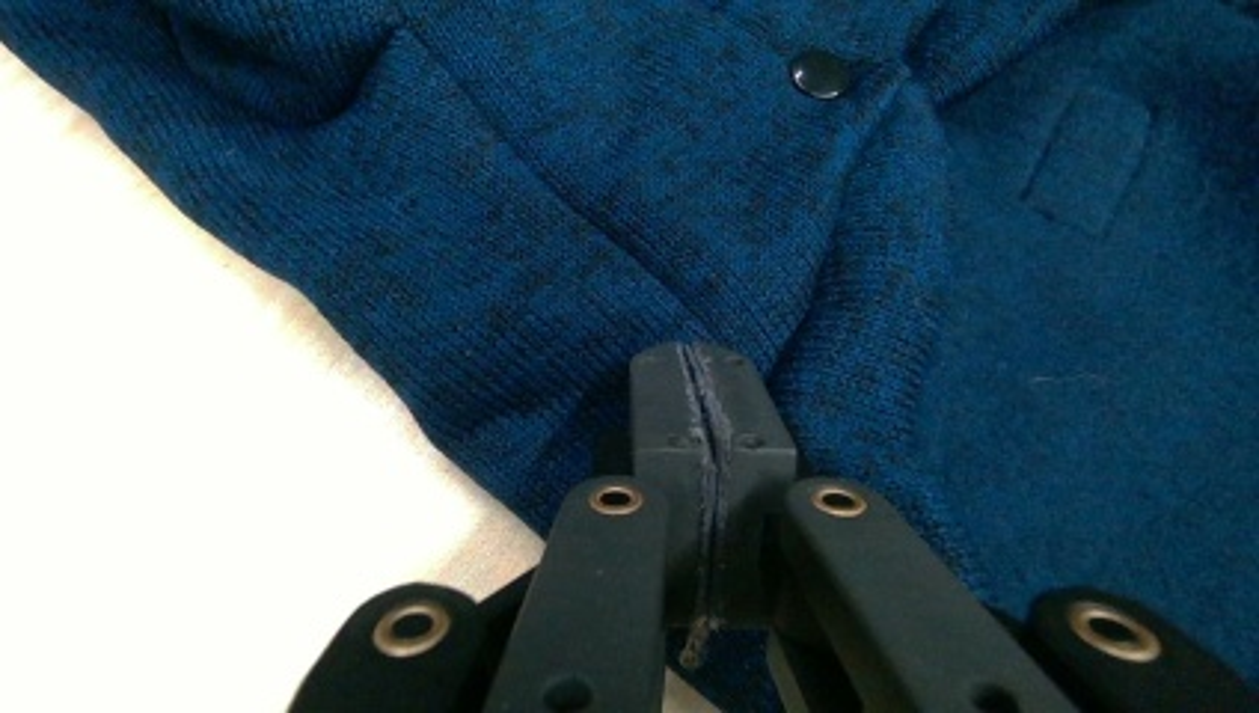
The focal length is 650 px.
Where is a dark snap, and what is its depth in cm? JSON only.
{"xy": [818, 72], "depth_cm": 13.4}
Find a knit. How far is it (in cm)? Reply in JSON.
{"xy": [963, 298], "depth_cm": 11.8}
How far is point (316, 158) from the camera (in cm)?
12.1
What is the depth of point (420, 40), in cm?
12.5
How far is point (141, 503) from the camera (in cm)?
10.8
